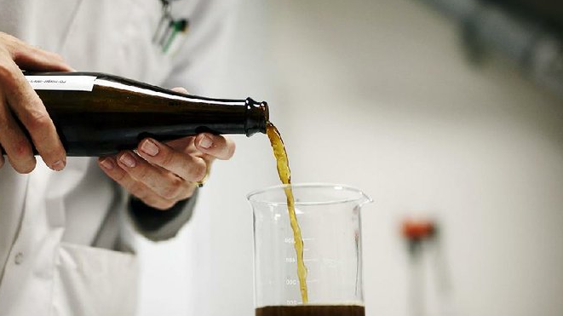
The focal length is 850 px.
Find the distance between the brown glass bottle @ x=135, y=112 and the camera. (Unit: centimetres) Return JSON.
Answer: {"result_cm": 70.3}
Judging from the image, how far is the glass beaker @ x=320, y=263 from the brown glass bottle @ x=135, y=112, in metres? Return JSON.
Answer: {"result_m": 0.197}
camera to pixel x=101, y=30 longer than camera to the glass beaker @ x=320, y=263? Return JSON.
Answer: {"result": true}
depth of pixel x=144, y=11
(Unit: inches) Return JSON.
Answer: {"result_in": 35.1}
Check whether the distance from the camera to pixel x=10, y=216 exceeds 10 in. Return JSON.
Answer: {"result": true}
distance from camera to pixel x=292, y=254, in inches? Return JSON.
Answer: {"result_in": 27.8}
